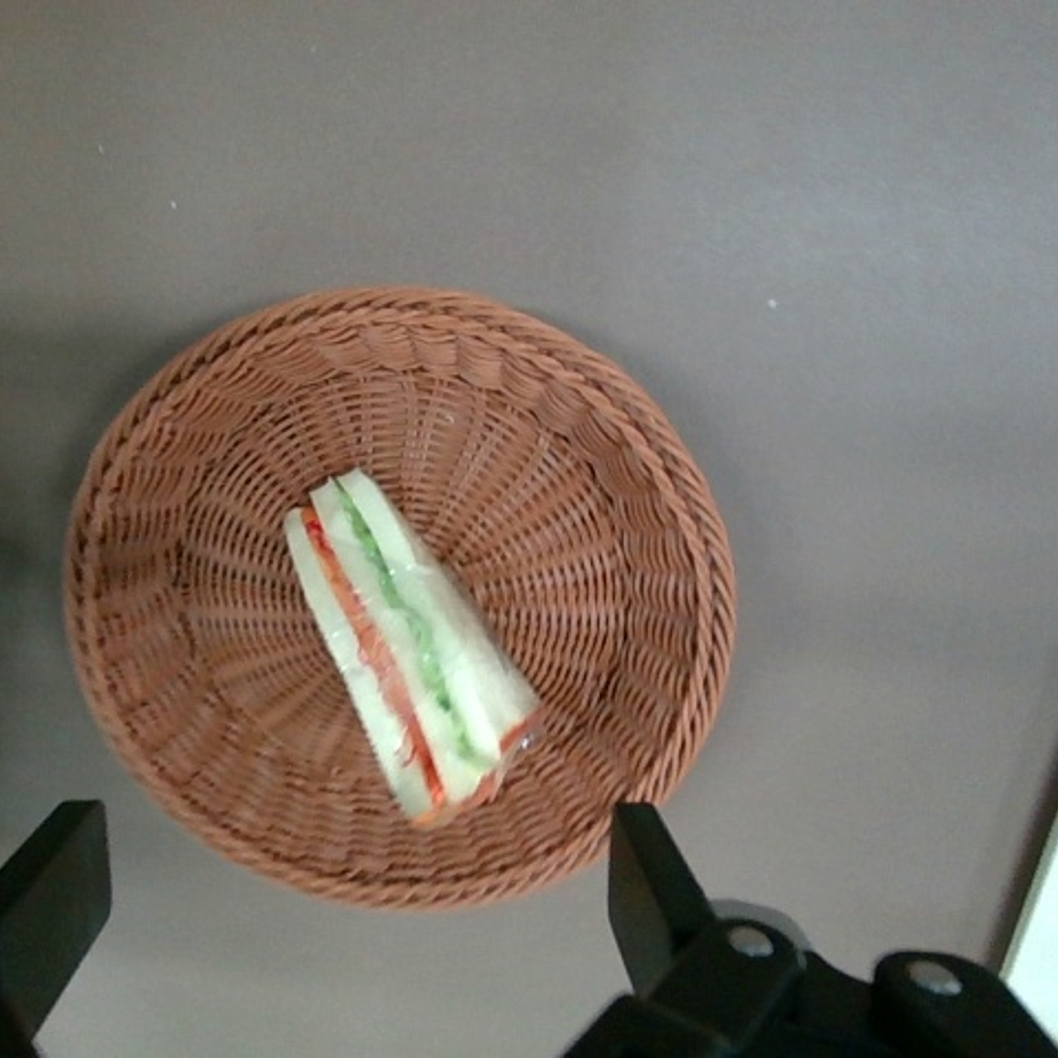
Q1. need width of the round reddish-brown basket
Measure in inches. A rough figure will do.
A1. 11

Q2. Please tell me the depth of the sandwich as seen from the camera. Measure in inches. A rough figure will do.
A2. 13

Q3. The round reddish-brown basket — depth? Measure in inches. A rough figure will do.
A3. 14

